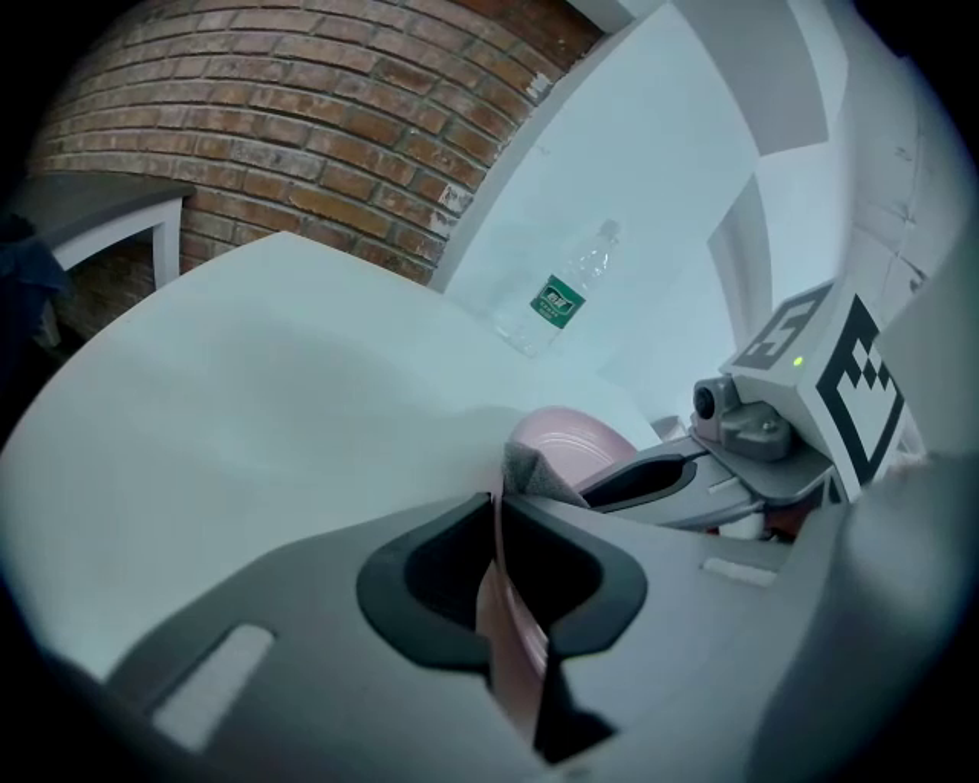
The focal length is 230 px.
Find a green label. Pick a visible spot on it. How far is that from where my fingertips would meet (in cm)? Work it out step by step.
Where the fingertips would meet: pixel (507, 491), depth ≈ 11.0 cm
Green label: pixel (556, 303), depth ≈ 30.4 cm
Forward = object depth − fingertip depth = 30.4 − 11.0 = 19.4 cm
Right of the fingertips ≈ 8.1 cm
Down from the fingertips ≈ -16.7 cm
Straight-line distance = √(forward² + right² + down²) = √(19.4² + 8.1² + (-16.7)²) = 26.8 cm
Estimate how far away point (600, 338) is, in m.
0.486
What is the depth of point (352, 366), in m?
0.154
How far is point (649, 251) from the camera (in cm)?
36.0
